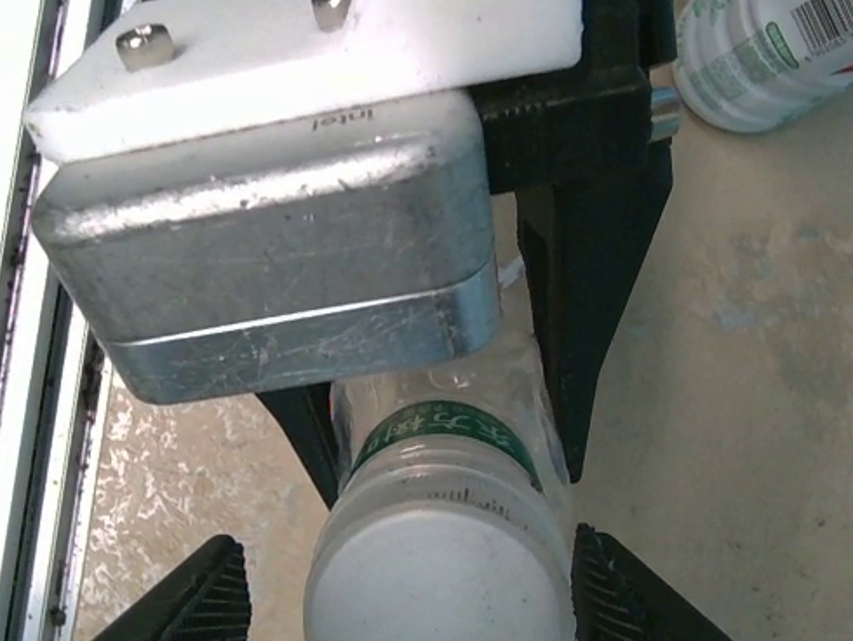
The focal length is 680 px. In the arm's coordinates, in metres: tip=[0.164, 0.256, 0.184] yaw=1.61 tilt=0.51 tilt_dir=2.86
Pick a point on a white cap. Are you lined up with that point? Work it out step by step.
White cap: pixel (439, 608)
Going straight down, the gripper lands at: (405, 566)
Error right in the image ≈ 0.004 m
Error up in the image ≈ -0.006 m
Image right, in the arm's axes = (cos(yaw), sin(yaw)) = (cos(1.61), sin(1.61)) = (-0.039, 0.999)
Image up, in the arm's axes = (-sin(yaw), cos(yaw)) = (-0.999, -0.039)
Move = error right × image right + error up × image up = 0.004 × (-0.039, 0.999) + (-0.006) × (-0.999, -0.039) = (0.006, 0.004) m
New position = tip + move = (0.164, 0.256) + (0.006, 0.004) = (0.170, 0.260) m
Length of the move = √(0.006² + 0.004²) = 0.007 m
Lined up (within 0.02 m)? 0.007 < 0.02, so yes
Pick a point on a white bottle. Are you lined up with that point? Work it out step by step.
White bottle: pixel (841, 2)
Going straight down, the gripper lands at: (405, 566)
Error right in the image ≈ 0.155 m
Error up in the image ≈ 0.135 m
Image right, in the arm's axes = (cos(yaw), sin(yaw)) = (cos(1.61), sin(1.61)) = (-0.039, 0.999)
Image up, in the arm's axes = (-sin(yaw), cos(yaw)) = (-0.999, -0.039)
Move = error right × image right + error up × image up = 0.155 × (-0.039, 0.999) + 0.135 × (-0.999, -0.039) = (-0.141, 0.150) m
New position = tip + move = (0.164, 0.256) + (-0.141, 0.150) = (0.023, 0.406) m
Length of the move = √((-0.141)² + 0.150²) = 0.206 m
Lined up (within 0.02 m)? 0.206 ≥ 0.02, so no
